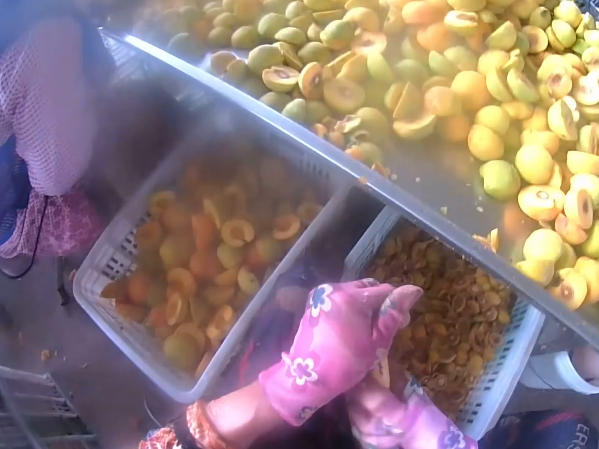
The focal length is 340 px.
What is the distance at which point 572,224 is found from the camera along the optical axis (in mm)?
346

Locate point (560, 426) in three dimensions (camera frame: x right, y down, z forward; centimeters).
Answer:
(29.9, 24.6, 25.5)

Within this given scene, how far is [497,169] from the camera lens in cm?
42.0

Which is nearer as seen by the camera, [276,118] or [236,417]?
[236,417]

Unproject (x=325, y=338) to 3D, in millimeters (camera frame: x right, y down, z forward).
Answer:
(18, 86, 244)

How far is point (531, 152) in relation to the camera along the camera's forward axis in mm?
404

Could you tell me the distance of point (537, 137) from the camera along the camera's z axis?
40.5 centimetres

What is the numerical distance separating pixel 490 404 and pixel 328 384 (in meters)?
0.388

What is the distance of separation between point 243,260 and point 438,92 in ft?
1.517

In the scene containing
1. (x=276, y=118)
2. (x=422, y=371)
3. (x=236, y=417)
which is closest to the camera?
(x=236, y=417)

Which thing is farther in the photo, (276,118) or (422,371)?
(422,371)

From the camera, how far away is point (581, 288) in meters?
0.319

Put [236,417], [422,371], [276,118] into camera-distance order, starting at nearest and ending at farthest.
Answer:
[236,417] < [276,118] < [422,371]

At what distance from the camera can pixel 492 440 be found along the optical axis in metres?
0.338

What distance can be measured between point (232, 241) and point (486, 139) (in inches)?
18.76

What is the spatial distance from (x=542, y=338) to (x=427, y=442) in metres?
0.392

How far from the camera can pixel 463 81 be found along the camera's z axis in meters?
0.449

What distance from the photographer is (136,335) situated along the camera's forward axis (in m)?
0.614

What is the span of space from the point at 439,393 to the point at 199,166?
68.7 cm

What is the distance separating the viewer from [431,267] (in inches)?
26.77

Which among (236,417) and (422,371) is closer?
(236,417)

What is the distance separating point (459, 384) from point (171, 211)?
67.9cm

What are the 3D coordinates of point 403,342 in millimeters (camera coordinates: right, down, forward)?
(191, 224, 587)
